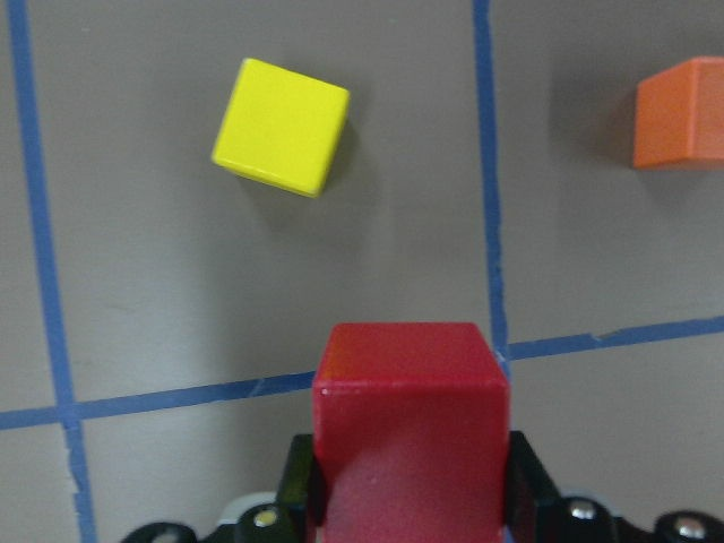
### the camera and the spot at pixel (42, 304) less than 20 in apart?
yes

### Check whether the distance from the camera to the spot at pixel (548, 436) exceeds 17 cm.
yes

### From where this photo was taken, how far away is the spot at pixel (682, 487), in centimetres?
about 31.8 cm

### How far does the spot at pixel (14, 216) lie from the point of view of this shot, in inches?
about 11.1 in

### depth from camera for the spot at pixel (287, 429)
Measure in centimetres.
about 30.0 cm

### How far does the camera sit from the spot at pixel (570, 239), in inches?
about 11.8 in

